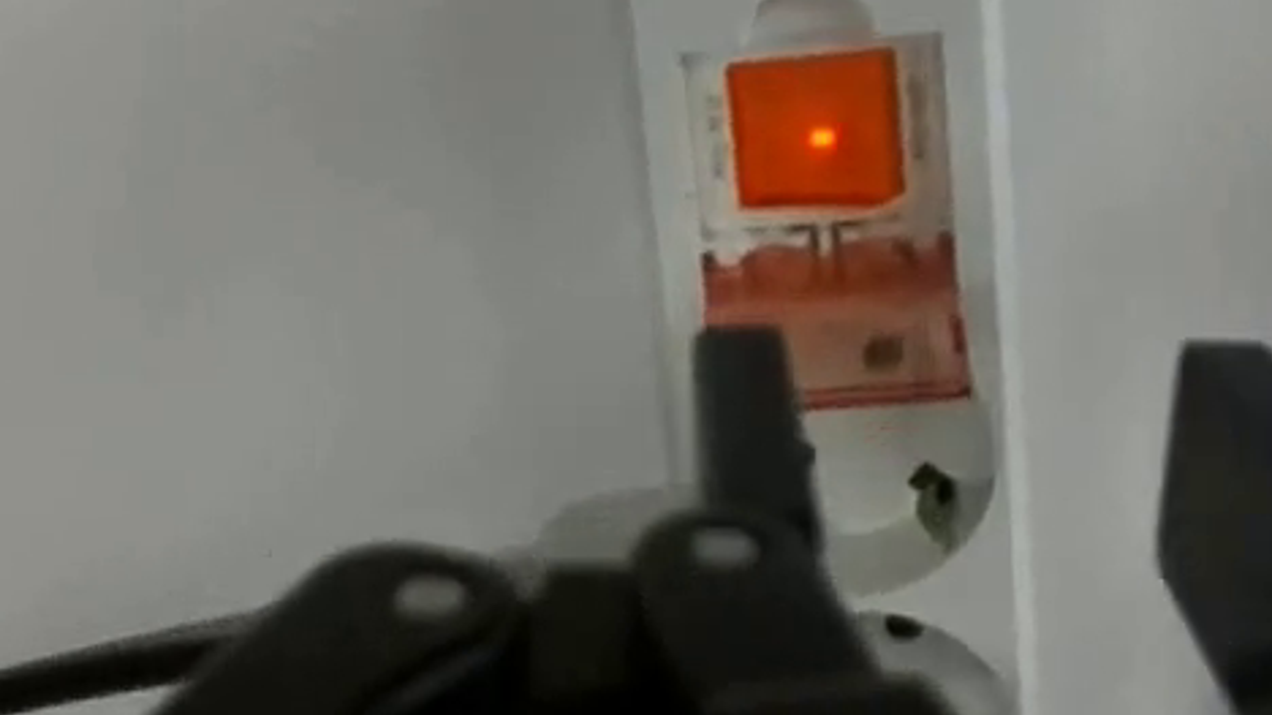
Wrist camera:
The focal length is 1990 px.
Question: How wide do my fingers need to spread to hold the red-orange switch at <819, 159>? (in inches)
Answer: 0.8 in

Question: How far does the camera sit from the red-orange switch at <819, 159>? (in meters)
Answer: 0.258 m

